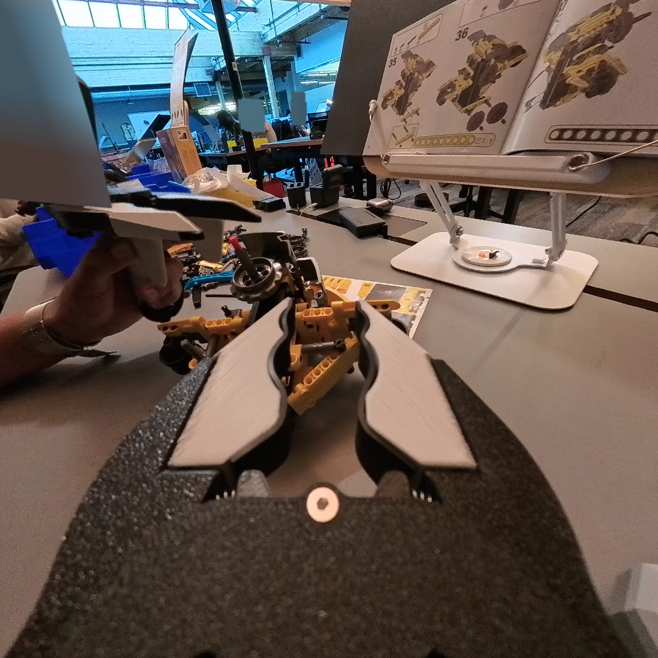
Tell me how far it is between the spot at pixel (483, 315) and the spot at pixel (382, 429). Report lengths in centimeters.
approx. 27.8 cm
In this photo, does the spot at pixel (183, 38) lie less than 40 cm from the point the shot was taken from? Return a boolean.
false
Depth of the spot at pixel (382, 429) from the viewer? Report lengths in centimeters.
approx. 7.1 cm
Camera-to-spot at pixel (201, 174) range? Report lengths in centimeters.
approx. 84.7 cm
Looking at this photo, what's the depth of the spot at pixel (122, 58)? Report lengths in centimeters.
approx. 473.4 cm
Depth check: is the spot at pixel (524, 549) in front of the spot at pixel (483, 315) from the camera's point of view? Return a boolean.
true
